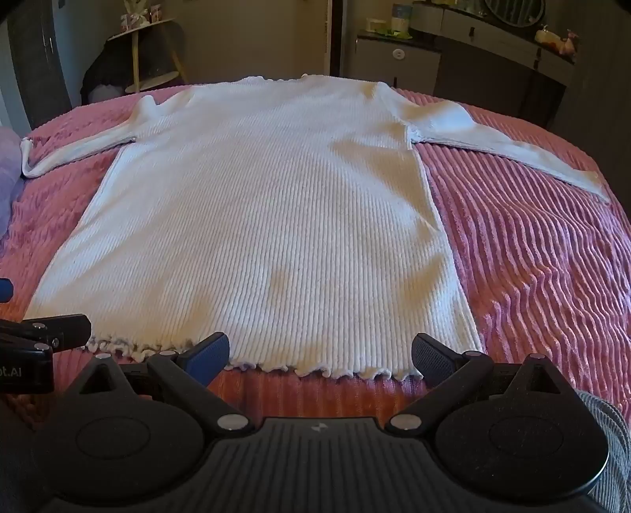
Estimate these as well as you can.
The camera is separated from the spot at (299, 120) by 40.2 cm.
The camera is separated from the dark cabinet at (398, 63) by 105.0 cm.
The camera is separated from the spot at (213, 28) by 131.7 cm.
